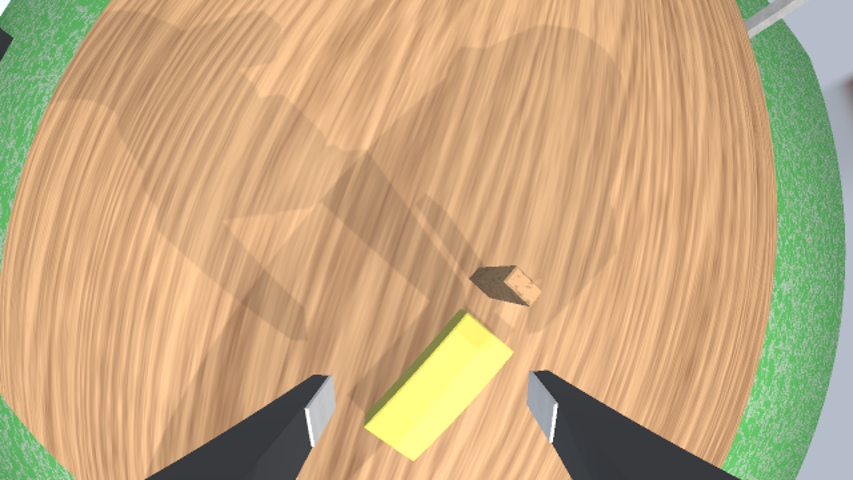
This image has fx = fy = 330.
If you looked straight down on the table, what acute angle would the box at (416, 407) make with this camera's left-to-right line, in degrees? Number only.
49
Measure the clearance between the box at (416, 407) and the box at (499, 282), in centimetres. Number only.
1.4
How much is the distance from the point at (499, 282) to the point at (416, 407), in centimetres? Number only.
7.0
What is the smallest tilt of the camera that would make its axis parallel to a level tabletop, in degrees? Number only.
81
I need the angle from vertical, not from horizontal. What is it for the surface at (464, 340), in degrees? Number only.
90
